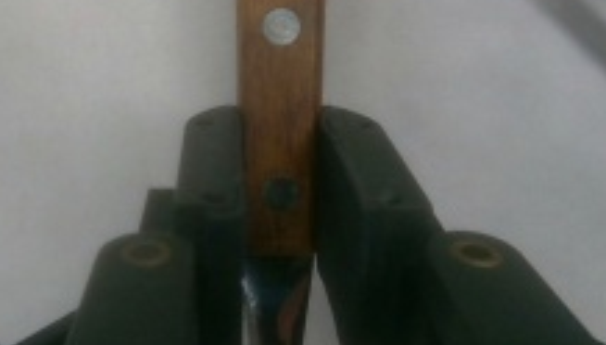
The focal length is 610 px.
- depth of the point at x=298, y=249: 3.6 in
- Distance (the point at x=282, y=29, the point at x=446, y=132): 2.4 in
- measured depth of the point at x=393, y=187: 3.0 in
